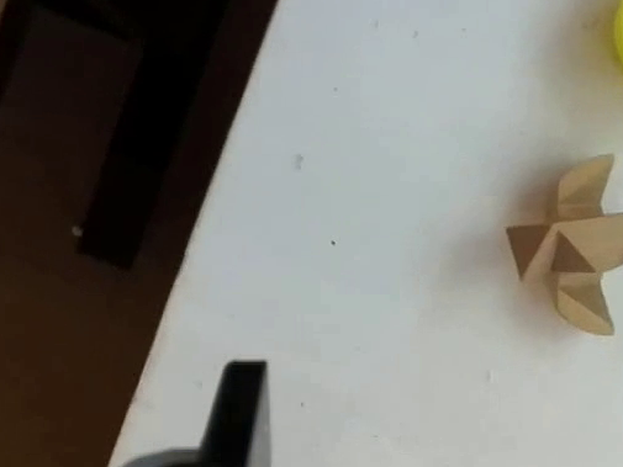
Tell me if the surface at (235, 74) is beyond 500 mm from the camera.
yes
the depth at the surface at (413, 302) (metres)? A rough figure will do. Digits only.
0.38
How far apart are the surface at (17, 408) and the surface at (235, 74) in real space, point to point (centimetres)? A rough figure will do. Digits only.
49
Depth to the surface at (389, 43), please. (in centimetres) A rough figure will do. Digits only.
37
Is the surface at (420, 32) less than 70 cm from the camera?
yes
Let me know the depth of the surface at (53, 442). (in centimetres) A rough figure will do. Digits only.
114
